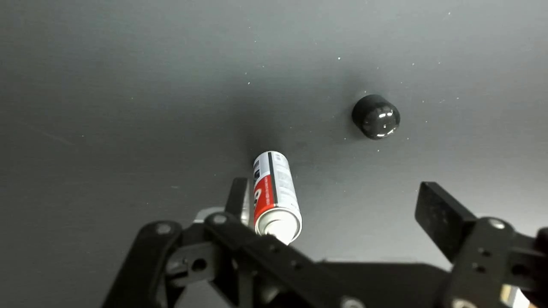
Were the wrist camera rolled upside down about its lens axis, would the glossy black domed cap at <375, 114> show up to the right or left of the spray can at <276, 213>? -> left
In a left-right flipped copy of this picture, which side would the glossy black domed cap at <375, 114> be on relative to the spray can at <276, 213>, left or right? -> left
